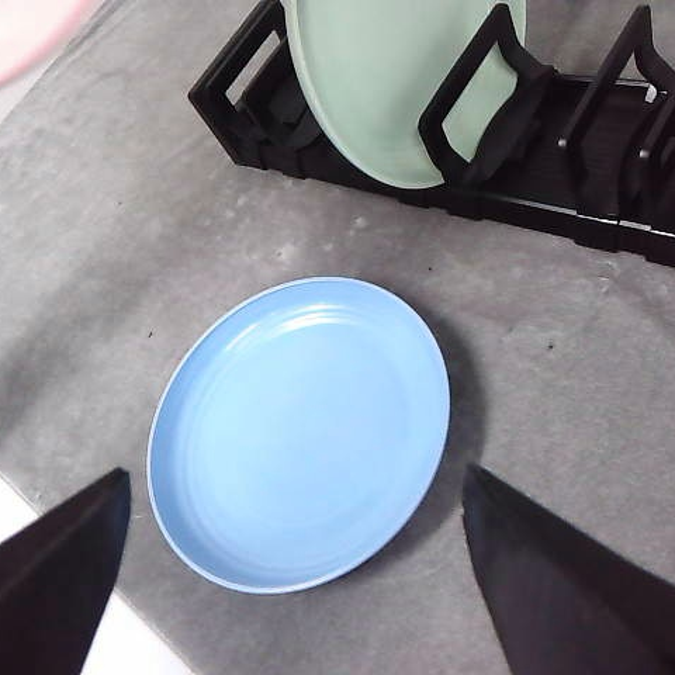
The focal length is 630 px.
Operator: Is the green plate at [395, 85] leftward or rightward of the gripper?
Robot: right
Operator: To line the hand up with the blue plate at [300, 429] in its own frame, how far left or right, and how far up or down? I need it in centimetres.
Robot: right: 0.4cm / down: 12.4cm
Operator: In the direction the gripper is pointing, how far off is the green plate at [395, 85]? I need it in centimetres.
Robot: about 33.0cm
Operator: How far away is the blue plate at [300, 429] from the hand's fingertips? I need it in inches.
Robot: about 10.7in
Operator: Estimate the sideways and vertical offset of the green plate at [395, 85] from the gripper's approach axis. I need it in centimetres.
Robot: right: 6.5cm / up: 7.4cm
